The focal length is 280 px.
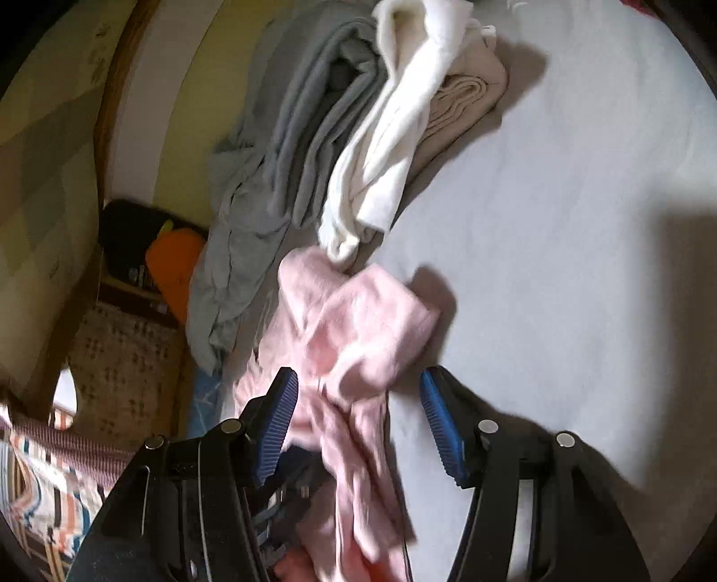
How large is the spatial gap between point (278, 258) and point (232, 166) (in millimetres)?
483

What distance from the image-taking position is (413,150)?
0.12m

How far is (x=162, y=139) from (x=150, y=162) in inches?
4.79

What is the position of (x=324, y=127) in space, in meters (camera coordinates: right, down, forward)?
(-0.018, -0.090, 0.122)

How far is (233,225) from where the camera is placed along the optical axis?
1.987 ft

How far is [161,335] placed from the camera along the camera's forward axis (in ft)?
3.96

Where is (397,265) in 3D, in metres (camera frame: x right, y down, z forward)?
(0.022, -0.021, 0.154)

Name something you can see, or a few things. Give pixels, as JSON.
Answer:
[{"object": "rumpled pink sleeve", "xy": [354, 327]}]

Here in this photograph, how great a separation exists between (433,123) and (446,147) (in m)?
0.02

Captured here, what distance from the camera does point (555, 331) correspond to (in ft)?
0.22

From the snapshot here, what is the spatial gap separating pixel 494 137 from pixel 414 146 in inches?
1.59

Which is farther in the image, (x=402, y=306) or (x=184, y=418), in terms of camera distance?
(x=184, y=418)

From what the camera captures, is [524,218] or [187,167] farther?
[187,167]

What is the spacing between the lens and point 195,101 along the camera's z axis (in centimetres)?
66.4

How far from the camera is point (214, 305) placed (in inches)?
31.60

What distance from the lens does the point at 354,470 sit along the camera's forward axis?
11.4 centimetres

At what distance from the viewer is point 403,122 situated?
0.10 m

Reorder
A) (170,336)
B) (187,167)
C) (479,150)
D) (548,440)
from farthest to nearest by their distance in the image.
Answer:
1. (170,336)
2. (187,167)
3. (479,150)
4. (548,440)
